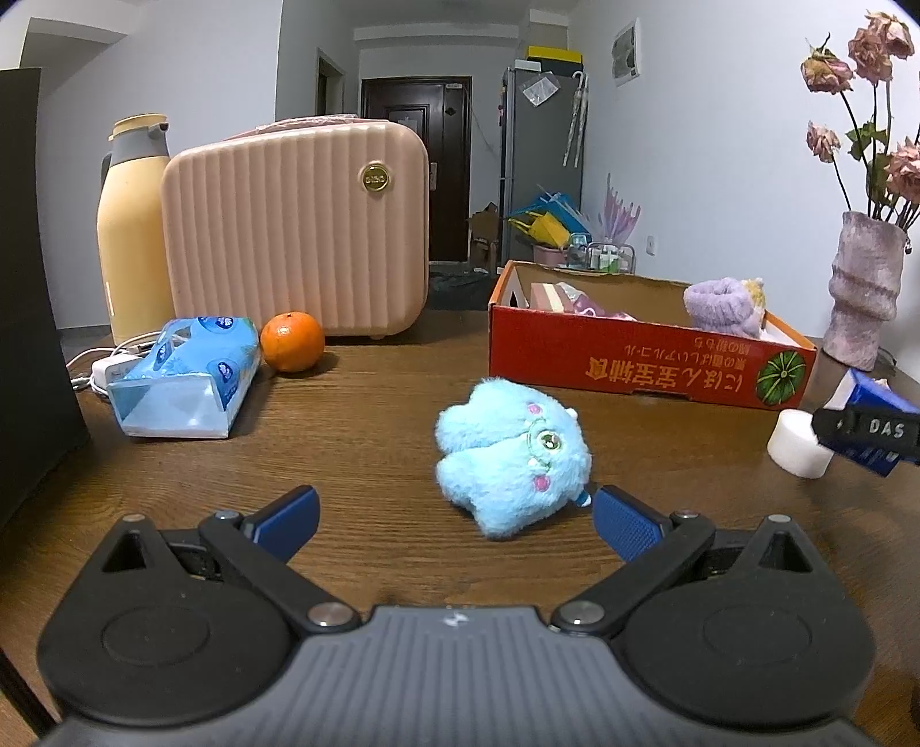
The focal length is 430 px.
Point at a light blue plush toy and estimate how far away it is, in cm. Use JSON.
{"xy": [513, 460], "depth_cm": 22.5}
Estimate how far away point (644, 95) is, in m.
1.582
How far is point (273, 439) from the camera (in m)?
0.297
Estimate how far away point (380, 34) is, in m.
3.309
